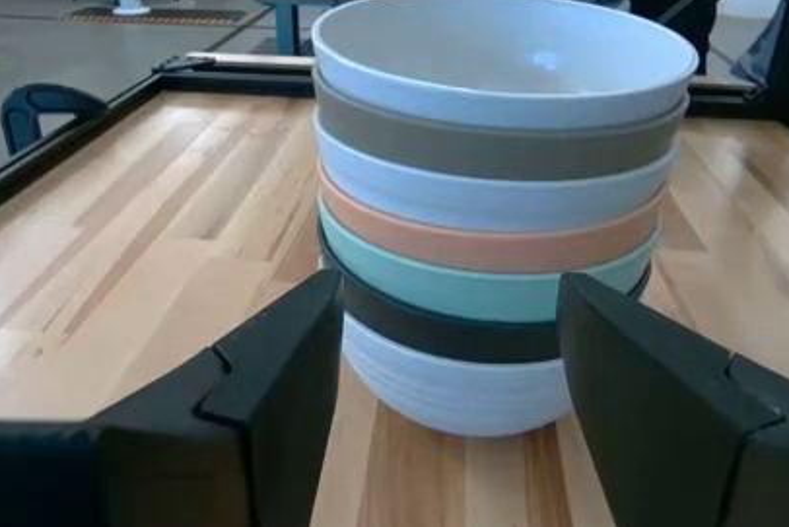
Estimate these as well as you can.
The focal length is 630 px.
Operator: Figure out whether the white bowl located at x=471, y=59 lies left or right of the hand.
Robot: right
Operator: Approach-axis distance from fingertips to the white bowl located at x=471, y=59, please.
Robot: 0.232 metres
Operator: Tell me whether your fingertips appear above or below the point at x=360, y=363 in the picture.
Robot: above
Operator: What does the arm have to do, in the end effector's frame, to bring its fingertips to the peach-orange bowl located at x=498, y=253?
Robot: right: 0.020 metres, then down: 0.033 metres, then forward: 0.090 metres
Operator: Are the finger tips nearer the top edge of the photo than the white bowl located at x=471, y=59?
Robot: no
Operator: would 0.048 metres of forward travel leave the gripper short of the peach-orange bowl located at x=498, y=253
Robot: yes
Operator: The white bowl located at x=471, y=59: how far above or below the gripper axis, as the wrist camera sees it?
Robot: up: 0.010 metres
